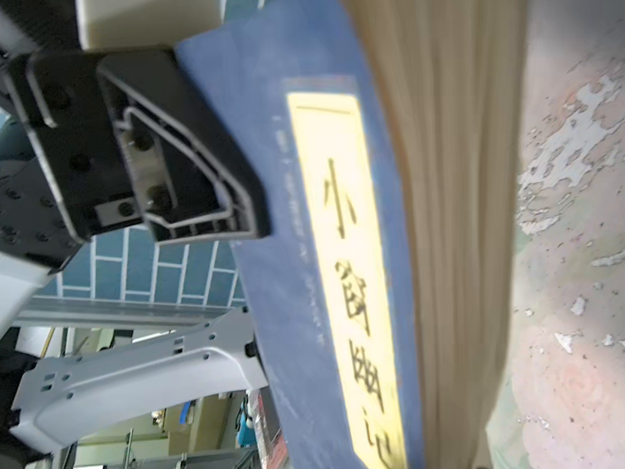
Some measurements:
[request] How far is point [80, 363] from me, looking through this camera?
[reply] roughly 389 millimeters
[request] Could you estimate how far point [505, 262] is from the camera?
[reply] roughly 73 millimeters
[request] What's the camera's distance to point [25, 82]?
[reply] roughly 145 millimeters
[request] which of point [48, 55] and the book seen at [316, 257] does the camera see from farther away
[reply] point [48, 55]
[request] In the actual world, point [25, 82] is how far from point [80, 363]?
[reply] roughly 304 millimeters
